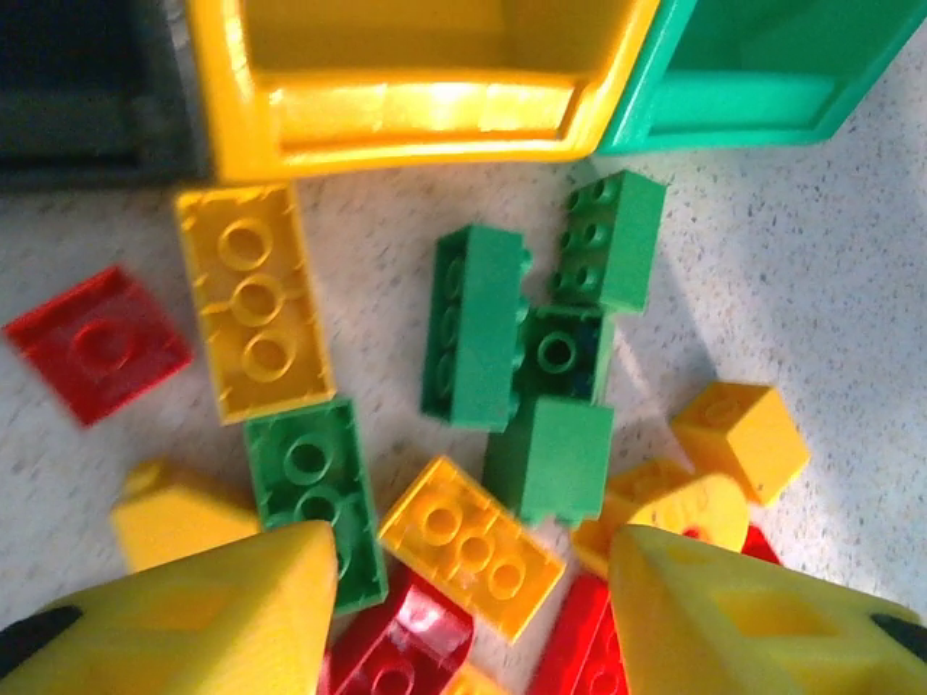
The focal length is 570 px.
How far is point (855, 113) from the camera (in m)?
0.288
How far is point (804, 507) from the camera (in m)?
0.277
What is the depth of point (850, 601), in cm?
6.4
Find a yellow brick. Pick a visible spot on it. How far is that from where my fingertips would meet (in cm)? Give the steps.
Where the fingertips would meet: at (471, 553), depth ≈ 9.3 cm
Yellow brick: at (471, 545), depth ≈ 18.8 cm
Ahead = object depth - fingertip depth = 18.8 - 9.3 = 9.5 cm
Right of the fingertips ≈ 0.1 cm
Down from the fingertips ≈ 3.2 cm
Distance = sqrt(ahead^2 + right^2 + down^2) = sqrt(9.5^2 + 0.1^2 + 3.2^2) = 10.0 cm
